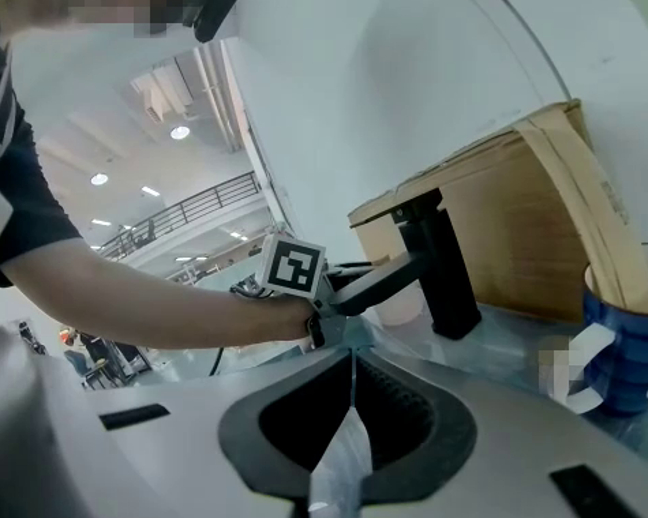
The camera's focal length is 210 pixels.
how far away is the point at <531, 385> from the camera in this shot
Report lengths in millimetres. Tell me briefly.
Roughly 100 mm.
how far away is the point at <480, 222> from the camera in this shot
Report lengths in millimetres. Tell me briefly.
Roughly 203 mm.
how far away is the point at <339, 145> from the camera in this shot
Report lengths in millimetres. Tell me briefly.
Roughly 551 mm.
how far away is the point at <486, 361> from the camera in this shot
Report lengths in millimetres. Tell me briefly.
Roughly 152 mm.
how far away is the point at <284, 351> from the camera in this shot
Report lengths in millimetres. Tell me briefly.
Roughly 396 mm.
